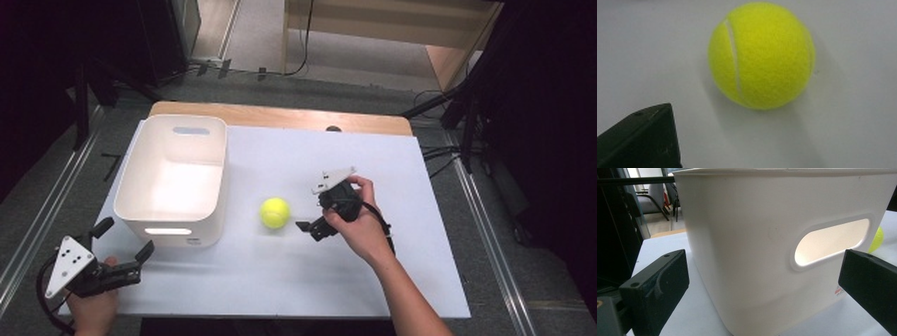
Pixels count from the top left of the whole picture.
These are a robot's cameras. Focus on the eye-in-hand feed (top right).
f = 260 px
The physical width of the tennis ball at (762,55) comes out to 0.06 m.
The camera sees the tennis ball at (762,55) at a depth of 0.14 m.
